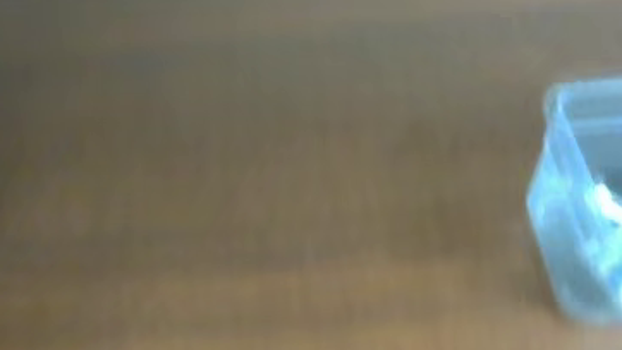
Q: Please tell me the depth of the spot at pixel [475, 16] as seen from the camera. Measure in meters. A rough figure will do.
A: 0.57 m
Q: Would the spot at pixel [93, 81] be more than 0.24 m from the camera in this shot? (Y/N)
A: Y
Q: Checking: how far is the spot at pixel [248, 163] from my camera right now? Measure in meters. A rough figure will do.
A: 0.46 m
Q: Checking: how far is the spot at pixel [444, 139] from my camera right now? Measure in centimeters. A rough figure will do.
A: 47 cm
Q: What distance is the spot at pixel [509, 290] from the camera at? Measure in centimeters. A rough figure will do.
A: 38 cm
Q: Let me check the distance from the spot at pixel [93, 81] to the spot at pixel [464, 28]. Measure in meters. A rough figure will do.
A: 0.36 m
